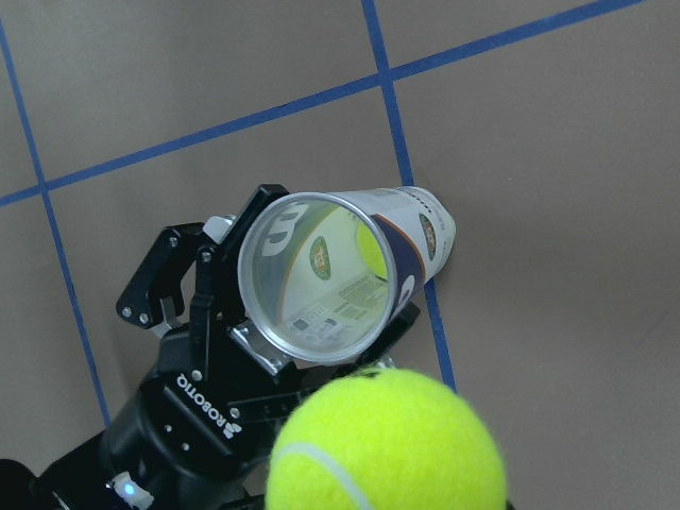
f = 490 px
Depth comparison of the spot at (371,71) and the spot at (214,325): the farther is the spot at (371,71).
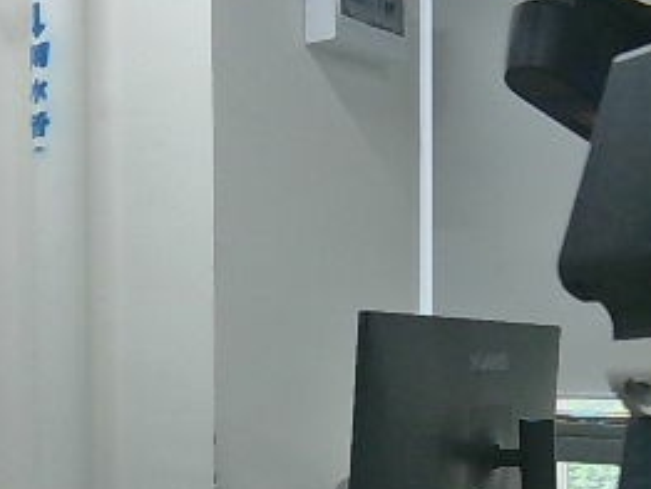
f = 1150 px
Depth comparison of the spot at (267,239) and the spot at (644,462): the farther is the spot at (267,239).
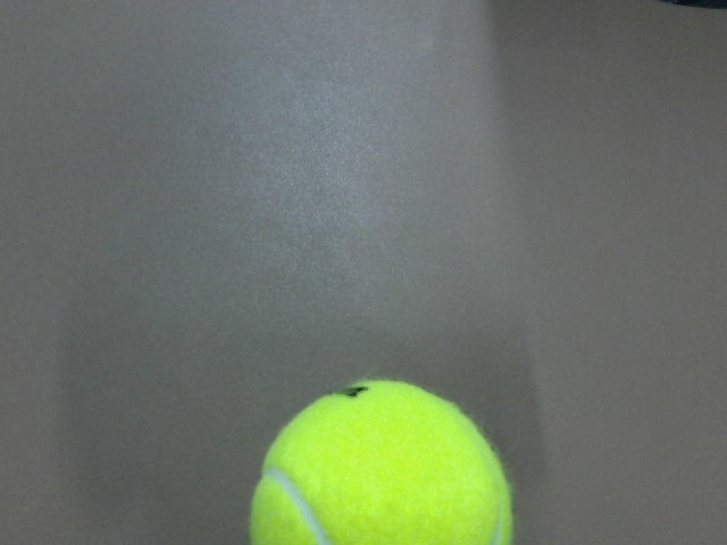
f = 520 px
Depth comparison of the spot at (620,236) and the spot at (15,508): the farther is the spot at (620,236).
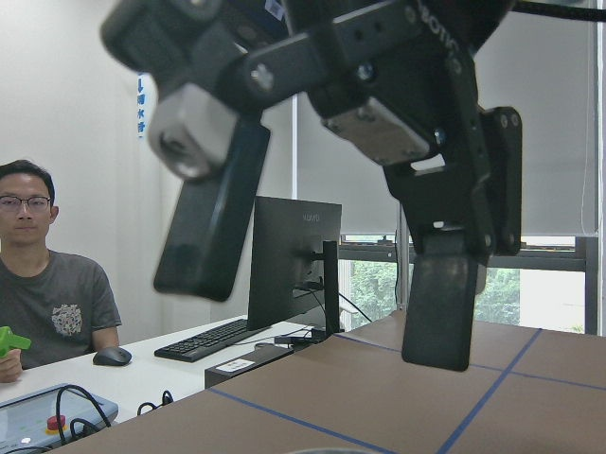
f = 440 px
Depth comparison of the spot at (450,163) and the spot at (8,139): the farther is the spot at (8,139).
